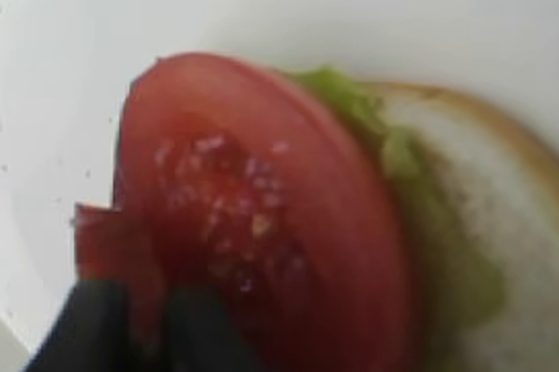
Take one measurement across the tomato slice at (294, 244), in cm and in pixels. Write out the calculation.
Actual size: about 5.8 cm
Edges: (132, 91), (416, 359)
Size in pixels = sqrt((416 - 132)^2 + (359 - 91)^2) = 390 px
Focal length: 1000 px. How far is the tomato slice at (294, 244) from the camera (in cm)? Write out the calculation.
Distance from the camera = focal length * actual size / size in pixels = 1000 * 5.8 / 390 = 14.9 cm
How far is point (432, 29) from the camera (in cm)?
15.5
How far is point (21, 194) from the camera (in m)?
0.250
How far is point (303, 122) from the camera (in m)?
0.135
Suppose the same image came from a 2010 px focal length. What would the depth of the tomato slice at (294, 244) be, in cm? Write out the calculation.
Distance from the camera = focal length * actual size / size in pixels = 2010 * 5.8 / 390 = 29.9 cm
